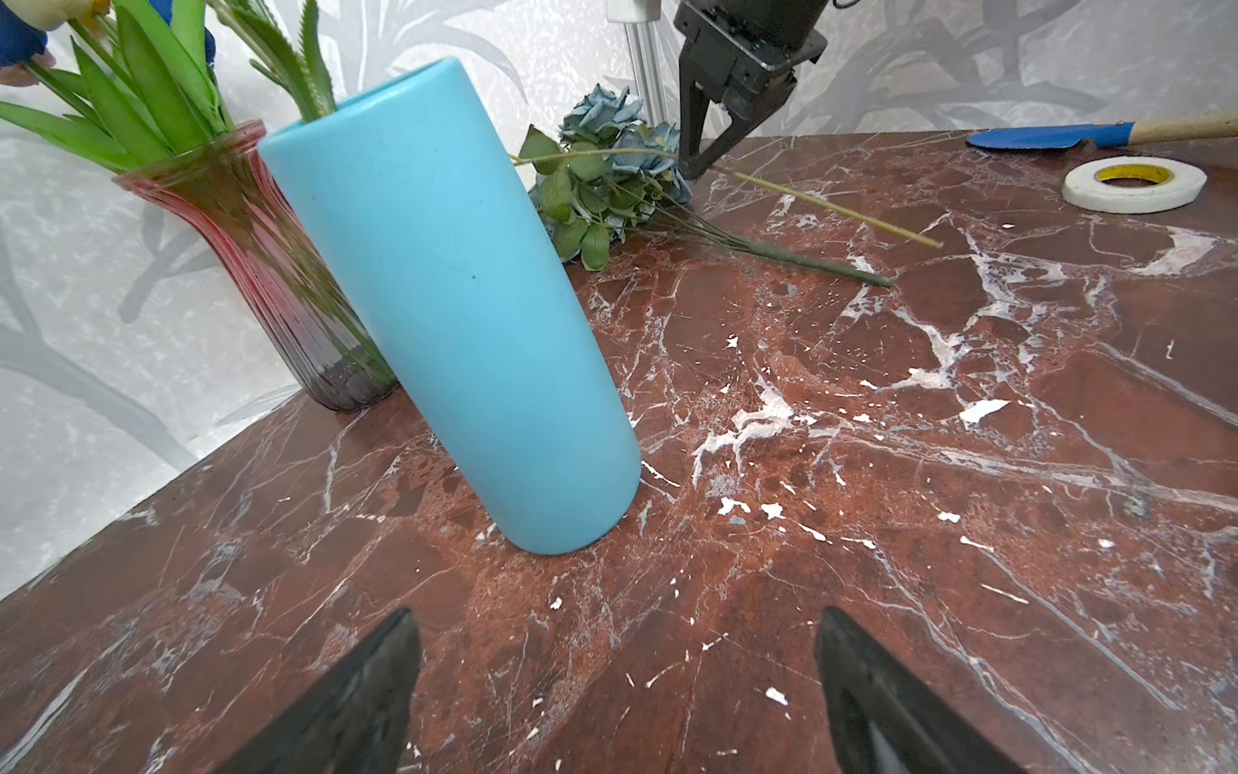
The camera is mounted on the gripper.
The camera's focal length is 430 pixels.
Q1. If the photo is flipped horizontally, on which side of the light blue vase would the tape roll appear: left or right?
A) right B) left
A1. B)

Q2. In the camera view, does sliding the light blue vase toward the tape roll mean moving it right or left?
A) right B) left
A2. A)

